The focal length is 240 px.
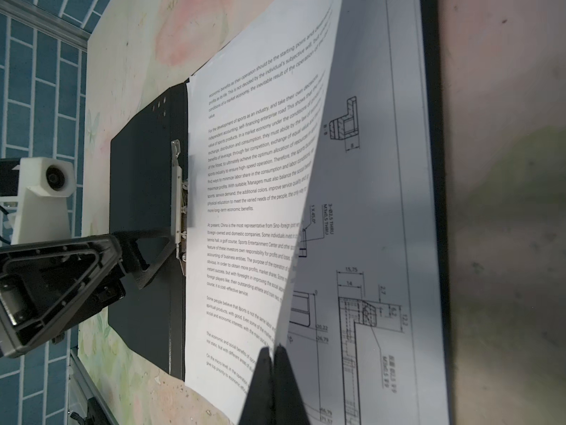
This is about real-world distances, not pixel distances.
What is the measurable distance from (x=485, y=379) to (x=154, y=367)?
0.330 metres

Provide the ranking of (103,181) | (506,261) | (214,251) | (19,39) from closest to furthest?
(506,261) < (214,251) < (103,181) < (19,39)

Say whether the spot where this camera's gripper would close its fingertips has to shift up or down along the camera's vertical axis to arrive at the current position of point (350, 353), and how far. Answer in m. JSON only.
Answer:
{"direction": "down", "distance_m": 0.020}

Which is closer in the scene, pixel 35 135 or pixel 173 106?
pixel 173 106

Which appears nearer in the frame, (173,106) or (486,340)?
(486,340)

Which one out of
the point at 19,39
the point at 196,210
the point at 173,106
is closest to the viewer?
the point at 196,210

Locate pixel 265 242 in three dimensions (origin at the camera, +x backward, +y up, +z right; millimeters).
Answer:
(-175, -21, -13)

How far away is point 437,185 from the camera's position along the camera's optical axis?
0.118 meters

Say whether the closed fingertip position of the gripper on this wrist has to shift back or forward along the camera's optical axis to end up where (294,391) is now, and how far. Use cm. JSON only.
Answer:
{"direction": "back", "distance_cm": 2.5}

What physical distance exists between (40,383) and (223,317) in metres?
0.681

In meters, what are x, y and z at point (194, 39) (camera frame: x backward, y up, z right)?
(-0.259, 0.175, -0.097)

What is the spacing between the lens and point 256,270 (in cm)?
17.8

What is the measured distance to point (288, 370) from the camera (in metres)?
0.075

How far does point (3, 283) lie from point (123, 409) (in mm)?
342

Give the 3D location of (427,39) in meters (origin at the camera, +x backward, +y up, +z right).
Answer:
(-0.125, 0.080, 0.071)

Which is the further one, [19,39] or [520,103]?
[19,39]

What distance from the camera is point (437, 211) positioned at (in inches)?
4.62

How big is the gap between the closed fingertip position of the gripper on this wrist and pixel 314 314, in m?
0.062

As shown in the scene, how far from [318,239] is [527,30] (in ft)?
0.402

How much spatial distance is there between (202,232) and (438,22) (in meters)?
0.212

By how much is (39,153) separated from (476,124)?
30.56 inches

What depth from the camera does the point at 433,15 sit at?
0.125 m

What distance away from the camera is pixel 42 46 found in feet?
1.751

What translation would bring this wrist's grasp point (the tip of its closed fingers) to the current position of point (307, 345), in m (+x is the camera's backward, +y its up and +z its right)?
(-0.057, -0.025, 0.022)

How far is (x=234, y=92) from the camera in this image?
20.7cm

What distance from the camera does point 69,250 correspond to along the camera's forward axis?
15.7cm

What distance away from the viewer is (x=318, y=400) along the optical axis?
0.143m
